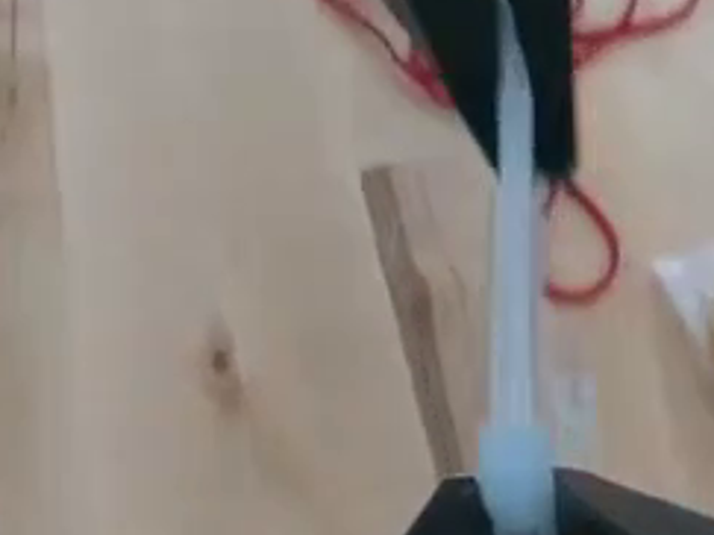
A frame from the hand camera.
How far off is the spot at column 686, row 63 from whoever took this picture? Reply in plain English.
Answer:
About 311mm from the camera.
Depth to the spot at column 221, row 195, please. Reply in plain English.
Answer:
The spot at column 221, row 195 sits about 296mm away.
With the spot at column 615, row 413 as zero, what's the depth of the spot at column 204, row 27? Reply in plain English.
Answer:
The spot at column 204, row 27 is farther by 76mm.
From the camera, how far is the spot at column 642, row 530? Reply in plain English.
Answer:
Around 77mm.
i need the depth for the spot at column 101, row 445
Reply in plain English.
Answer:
It's 258mm away.
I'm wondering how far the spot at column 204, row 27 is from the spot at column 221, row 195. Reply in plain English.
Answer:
~67mm
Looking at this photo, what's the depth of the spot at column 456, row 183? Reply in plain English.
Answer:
Around 293mm.
